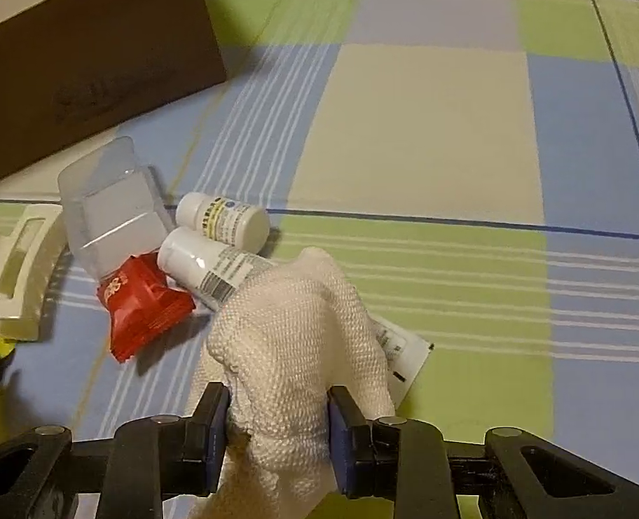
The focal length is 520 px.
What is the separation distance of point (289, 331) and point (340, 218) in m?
0.163

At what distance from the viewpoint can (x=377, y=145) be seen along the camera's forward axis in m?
0.316

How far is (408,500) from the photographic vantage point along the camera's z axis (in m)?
0.070

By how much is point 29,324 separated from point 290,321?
196 mm

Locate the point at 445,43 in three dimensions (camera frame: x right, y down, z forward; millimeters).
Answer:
(99, -166, 373)

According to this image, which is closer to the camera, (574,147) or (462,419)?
(462,419)

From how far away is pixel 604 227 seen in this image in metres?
0.261

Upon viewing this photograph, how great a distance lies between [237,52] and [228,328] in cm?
32.9

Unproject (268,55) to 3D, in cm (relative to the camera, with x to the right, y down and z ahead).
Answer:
(-3.8, -16.0, 38.8)

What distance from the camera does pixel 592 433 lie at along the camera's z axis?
19.8 centimetres

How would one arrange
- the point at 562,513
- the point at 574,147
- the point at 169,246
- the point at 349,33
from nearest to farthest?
the point at 562,513
the point at 169,246
the point at 574,147
the point at 349,33

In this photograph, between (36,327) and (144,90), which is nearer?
(36,327)

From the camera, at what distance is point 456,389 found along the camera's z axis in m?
0.222

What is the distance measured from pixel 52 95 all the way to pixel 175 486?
0.323m

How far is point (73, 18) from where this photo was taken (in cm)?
28.6

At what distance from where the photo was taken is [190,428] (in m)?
0.099

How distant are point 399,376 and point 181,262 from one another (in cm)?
11.7

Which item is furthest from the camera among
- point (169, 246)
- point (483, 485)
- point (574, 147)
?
point (574, 147)

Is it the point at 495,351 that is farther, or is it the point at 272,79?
the point at 272,79

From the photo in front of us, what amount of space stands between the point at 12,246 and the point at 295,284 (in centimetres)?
21.7

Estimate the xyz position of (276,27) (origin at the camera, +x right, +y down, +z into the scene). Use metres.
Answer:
(-0.034, -0.197, 0.414)

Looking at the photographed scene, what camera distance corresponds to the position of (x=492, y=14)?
39.3cm

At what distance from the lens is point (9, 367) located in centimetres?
25.3
